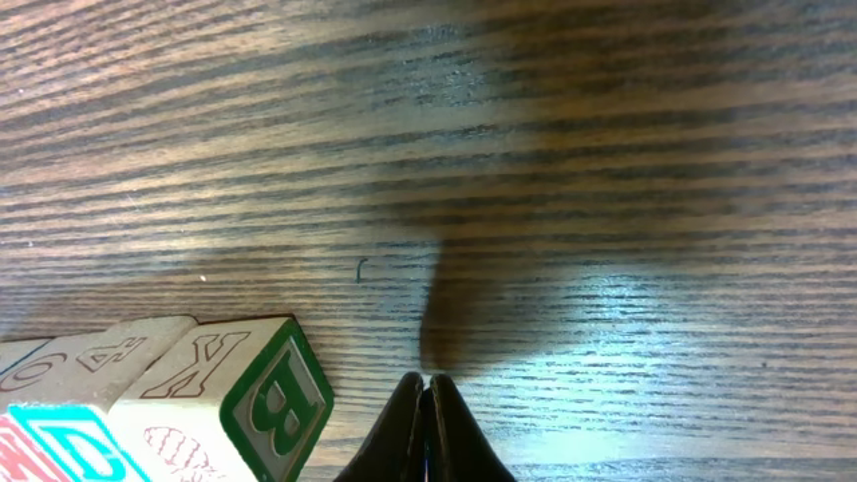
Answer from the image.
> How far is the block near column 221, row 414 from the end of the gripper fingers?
40 mm
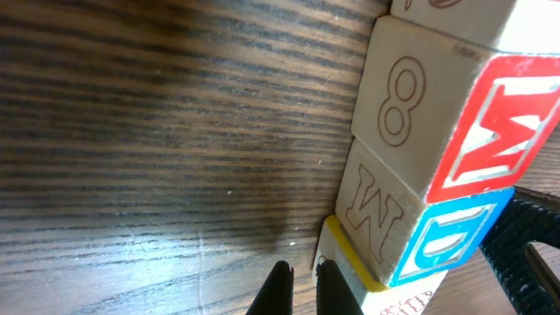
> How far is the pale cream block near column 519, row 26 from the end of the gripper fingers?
82 mm
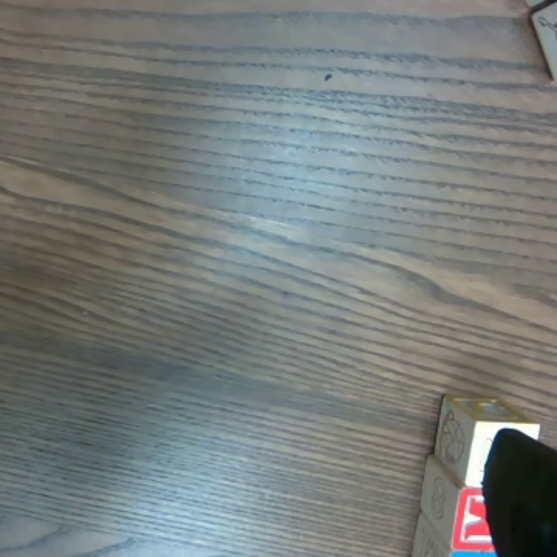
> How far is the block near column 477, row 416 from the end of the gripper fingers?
170 mm
